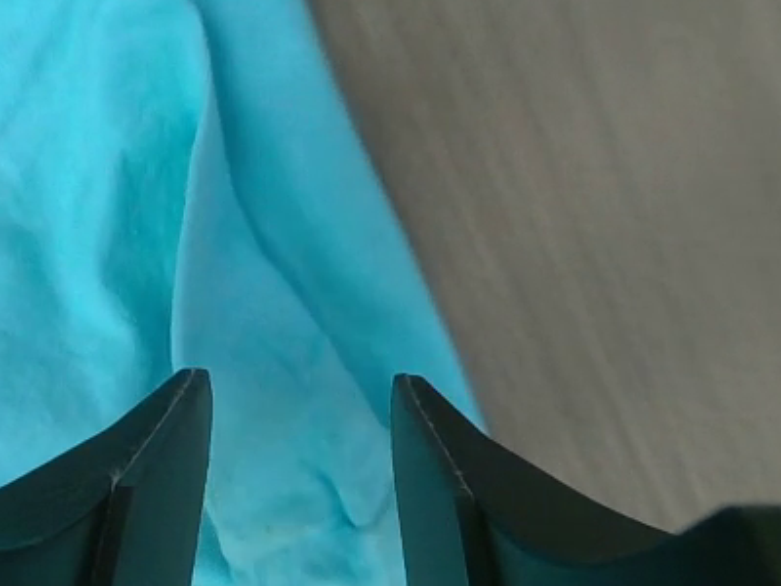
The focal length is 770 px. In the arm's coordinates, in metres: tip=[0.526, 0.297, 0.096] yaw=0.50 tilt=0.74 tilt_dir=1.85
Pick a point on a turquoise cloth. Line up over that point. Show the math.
Turquoise cloth: at (24, 161)
Going straight down, the gripper lands at: (266, 343)
Offset right in the image ≈ -0.058 m
Offset up in the image ≈ 0.044 m
Image right, in the arm's axes = (cos(yaw), sin(yaw)) = (cos(0.50), sin(0.50)) = (0.878, 0.479)
Image up, in the arm's axes = (-sin(yaw), cos(yaw)) = (-0.479, 0.878)
Move = offset right × image right + offset up × image up = -0.058 × (0.878, 0.479) + 0.044 × (-0.479, 0.878) = (-0.072, 0.011) m
Goal = tip + move = (0.526, 0.297) + (-0.072, 0.011) = (0.454, 0.308) m
Length of the move = √((-0.072)² + 0.011²) = 0.073 m
Lined up before the move (within 0.02 m)? 0.073 ≥ 0.02, so no
